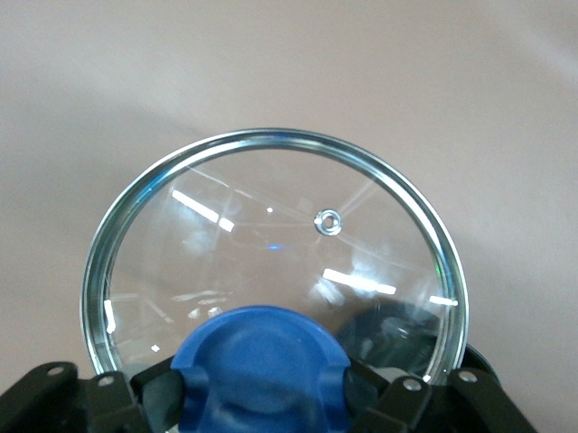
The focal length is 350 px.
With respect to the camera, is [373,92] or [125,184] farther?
[125,184]

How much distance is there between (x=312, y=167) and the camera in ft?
1.158

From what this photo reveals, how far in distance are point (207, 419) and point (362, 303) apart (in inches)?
10.40

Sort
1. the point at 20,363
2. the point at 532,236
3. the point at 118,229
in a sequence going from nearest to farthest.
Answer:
1. the point at 118,229
2. the point at 532,236
3. the point at 20,363

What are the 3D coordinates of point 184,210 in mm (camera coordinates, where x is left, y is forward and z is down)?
(126, 413, -12)

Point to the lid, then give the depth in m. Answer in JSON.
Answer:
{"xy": [271, 234], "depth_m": 0.370}

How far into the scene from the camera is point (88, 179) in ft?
1.288

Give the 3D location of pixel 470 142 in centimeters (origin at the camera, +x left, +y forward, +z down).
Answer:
(-18.9, 36.9, -8.2)

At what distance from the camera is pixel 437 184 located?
0.377 metres

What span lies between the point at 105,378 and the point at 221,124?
1.024ft

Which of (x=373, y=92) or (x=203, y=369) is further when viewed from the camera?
(x=373, y=92)

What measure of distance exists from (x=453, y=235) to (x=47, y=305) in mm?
480

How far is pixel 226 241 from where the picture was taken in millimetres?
390

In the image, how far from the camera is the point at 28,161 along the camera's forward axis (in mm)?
393

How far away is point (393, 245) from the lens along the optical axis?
34.7cm

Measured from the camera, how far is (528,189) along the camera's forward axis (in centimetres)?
37.3

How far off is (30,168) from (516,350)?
59.2cm

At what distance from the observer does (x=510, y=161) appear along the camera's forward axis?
1.213 ft
